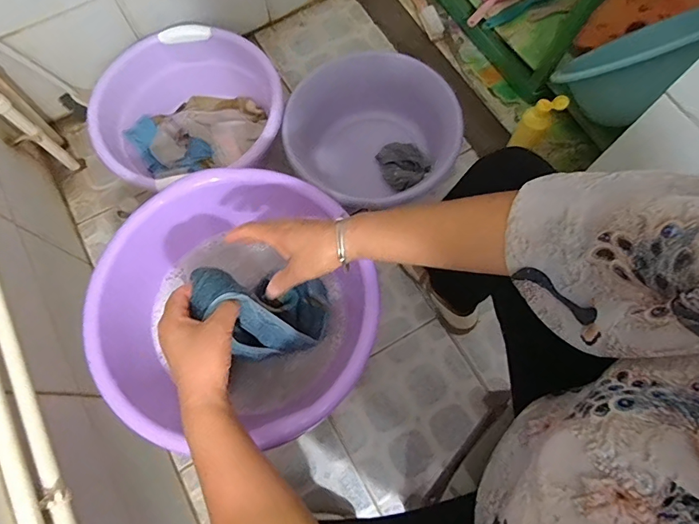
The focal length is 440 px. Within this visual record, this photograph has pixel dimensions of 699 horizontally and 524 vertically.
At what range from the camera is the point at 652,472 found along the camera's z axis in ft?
0.838

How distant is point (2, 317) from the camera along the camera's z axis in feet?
1.785

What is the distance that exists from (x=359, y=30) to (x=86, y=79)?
66.6cm

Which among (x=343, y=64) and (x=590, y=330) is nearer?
(x=590, y=330)

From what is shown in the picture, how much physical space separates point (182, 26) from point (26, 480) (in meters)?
0.880

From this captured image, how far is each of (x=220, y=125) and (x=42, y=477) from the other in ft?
2.451

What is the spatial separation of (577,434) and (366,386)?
0.606 m

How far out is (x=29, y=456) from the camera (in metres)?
0.480

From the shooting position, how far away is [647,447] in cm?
26.3

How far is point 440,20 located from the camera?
42.78 inches

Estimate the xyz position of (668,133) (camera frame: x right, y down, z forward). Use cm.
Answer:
(38.0, -15.3, 52.6)

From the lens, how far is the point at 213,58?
3.198 feet

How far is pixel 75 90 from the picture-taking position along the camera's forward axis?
101.1 cm

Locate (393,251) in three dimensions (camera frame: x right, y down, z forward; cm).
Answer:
(4.3, -1.0, 43.0)

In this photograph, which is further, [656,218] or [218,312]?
[218,312]

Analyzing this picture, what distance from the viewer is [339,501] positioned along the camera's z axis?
2.632ft

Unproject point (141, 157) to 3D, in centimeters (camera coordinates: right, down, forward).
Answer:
(-46.8, -23.6, 99.2)

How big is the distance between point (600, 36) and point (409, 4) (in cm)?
46.4

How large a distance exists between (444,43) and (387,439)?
91.6 cm

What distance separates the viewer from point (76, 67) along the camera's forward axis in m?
0.984

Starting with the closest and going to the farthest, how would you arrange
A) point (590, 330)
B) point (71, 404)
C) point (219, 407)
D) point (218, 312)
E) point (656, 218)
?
point (656, 218), point (590, 330), point (219, 407), point (218, 312), point (71, 404)

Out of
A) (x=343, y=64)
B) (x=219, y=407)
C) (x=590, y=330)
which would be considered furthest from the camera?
(x=343, y=64)

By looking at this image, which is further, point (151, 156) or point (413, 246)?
point (151, 156)
